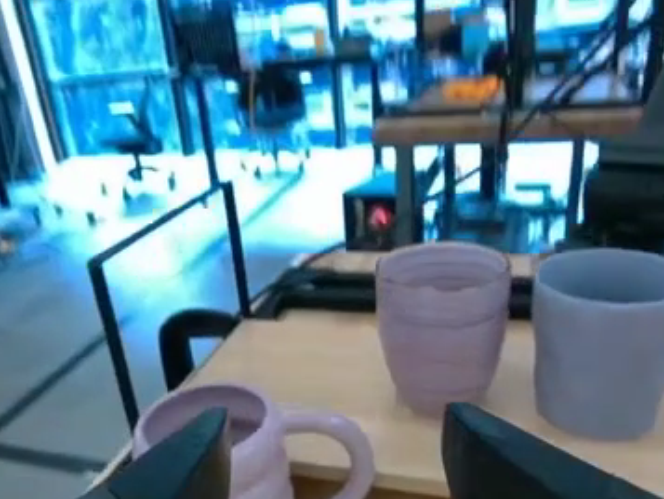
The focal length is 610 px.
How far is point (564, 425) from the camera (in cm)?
38.3
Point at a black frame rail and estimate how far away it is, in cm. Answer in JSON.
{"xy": [112, 330], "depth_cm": 39.6}
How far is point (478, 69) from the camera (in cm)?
219.9
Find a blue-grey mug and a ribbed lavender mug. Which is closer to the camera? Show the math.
Blue-grey mug: at (640, 308), depth ≈ 32.1 cm
Ribbed lavender mug: at (434, 298), depth ≈ 35.9 cm
Comparison: 32.1 < 35.9
Closer to the camera: blue-grey mug
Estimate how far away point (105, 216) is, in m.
4.117
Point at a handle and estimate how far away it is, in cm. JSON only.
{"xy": [335, 425], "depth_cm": 35.0}
